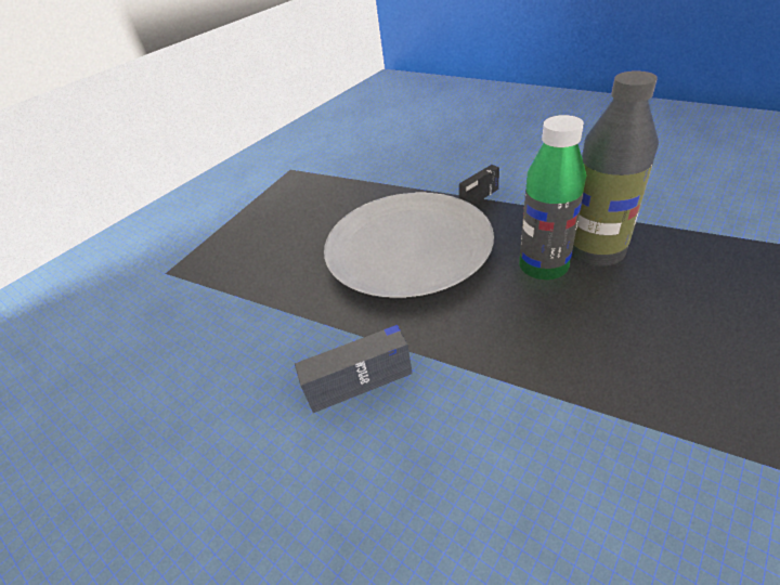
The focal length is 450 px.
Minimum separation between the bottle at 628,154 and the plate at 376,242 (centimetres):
7 cm
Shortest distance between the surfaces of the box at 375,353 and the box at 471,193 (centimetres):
23 cm
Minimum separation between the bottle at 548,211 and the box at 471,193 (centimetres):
11 cm
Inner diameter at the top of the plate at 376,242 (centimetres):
18 cm
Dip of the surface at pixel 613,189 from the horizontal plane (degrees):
90°
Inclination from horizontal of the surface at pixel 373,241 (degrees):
0°
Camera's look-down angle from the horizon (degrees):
43°
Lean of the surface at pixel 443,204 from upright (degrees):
57°
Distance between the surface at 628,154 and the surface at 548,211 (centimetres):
8 cm
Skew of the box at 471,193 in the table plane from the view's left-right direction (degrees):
39°
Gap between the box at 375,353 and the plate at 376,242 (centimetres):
6 cm
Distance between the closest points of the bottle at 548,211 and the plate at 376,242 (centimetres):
3 cm
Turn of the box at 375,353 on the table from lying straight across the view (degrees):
21°
